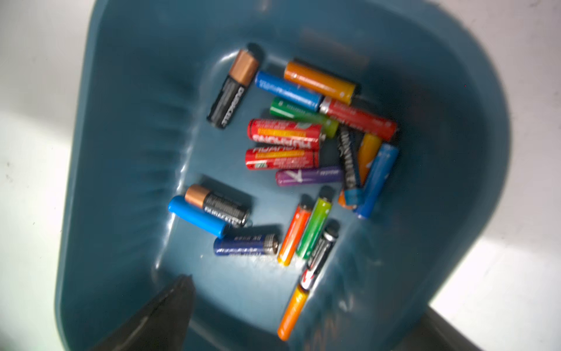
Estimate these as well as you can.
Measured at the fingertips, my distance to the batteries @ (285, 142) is 3.0 inches.
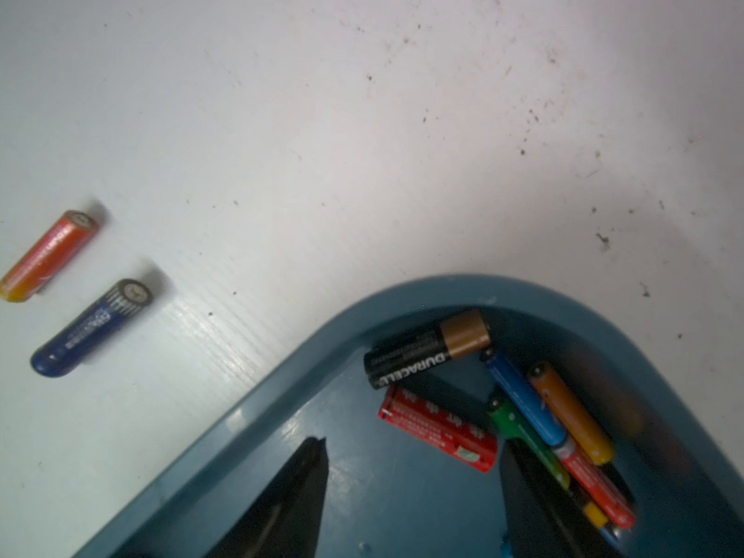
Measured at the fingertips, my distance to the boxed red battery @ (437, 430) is 1.1 inches.
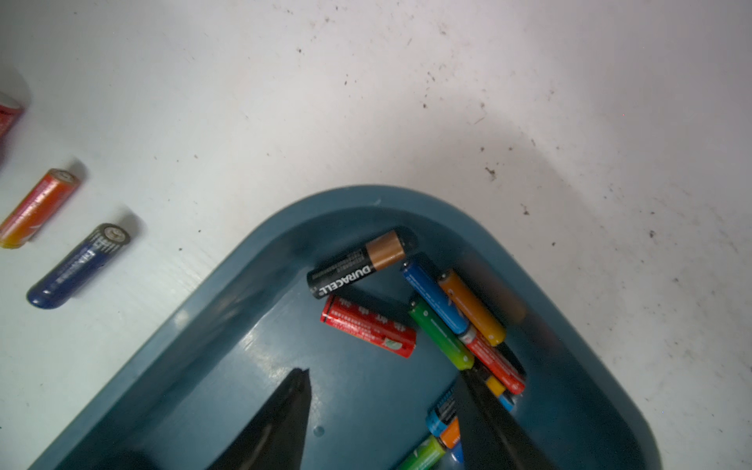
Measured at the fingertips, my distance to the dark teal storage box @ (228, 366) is 3.6 inches.
